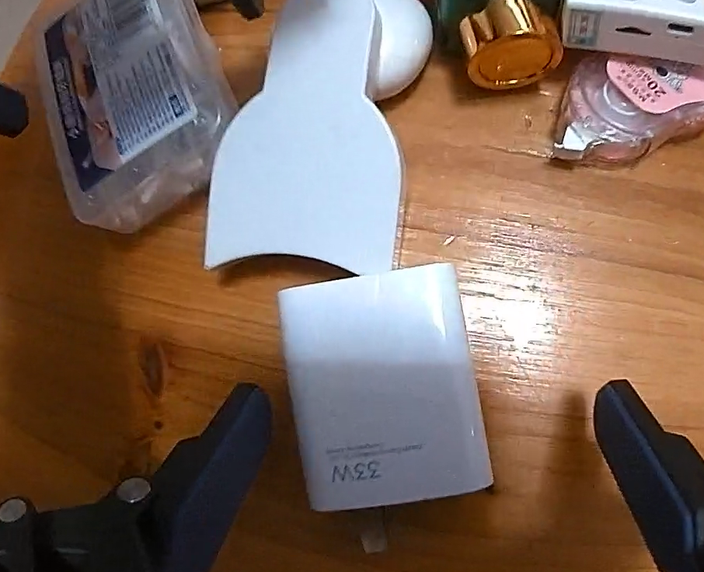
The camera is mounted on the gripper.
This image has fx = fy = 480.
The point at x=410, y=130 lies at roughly 145 millimetres from the camera.
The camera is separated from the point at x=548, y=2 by 114 millimetres.
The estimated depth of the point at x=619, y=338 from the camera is 123 millimetres.
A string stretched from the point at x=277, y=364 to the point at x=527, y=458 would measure 76 millimetres.
